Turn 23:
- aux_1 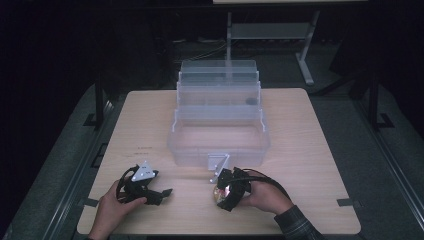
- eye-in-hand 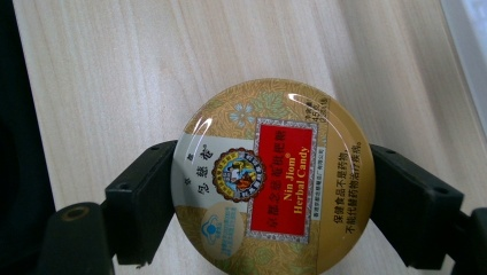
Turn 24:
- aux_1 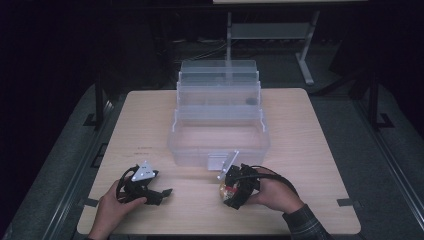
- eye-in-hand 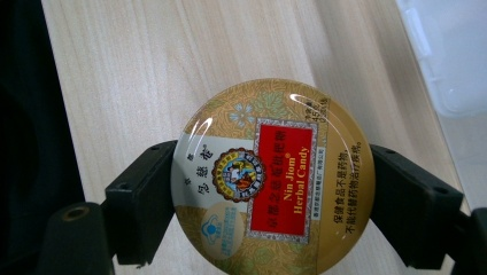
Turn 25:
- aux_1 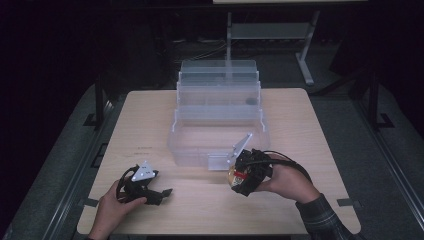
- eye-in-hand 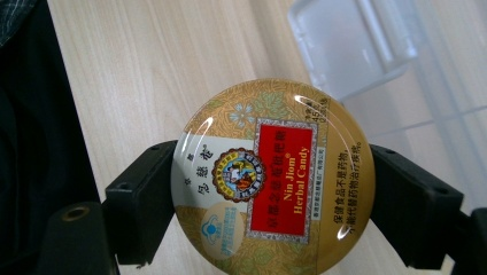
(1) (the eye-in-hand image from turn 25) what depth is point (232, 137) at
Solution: 8.1 centimeters.
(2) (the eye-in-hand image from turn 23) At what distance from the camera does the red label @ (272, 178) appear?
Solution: 8.0 centimeters.
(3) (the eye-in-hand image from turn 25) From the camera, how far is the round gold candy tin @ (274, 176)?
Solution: 8.0 centimeters.
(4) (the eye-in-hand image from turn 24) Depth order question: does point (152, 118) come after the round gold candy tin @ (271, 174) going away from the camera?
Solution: Yes.
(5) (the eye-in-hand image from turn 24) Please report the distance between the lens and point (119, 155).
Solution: 14.6 centimeters.
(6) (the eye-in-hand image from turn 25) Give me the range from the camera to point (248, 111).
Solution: 8.1 centimeters.
